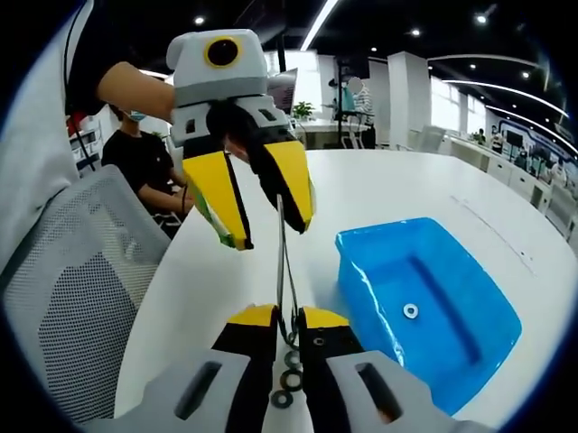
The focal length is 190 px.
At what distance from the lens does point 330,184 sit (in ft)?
1.289

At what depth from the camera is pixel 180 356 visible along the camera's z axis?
10.9 cm

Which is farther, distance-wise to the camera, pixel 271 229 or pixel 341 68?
pixel 341 68

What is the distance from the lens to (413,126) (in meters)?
3.119

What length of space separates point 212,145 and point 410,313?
0.197m

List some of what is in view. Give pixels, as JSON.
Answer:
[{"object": "mesh chair", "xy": [72, 298]}]

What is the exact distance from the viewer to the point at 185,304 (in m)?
0.158

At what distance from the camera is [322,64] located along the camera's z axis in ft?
10.494

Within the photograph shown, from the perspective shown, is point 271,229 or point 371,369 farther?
point 271,229

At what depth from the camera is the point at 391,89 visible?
3166mm

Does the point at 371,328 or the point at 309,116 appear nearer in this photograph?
the point at 371,328

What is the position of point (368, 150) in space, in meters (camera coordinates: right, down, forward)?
(0.318, -0.287, 0.695)

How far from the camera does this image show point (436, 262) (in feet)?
0.513

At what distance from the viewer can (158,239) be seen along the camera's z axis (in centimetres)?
23.7

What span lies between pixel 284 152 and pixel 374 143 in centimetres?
254.0

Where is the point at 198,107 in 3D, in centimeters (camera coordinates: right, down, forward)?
(-6.9, -8.5, 11.4)

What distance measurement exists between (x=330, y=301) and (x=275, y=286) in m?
0.056

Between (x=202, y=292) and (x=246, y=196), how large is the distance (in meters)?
0.230
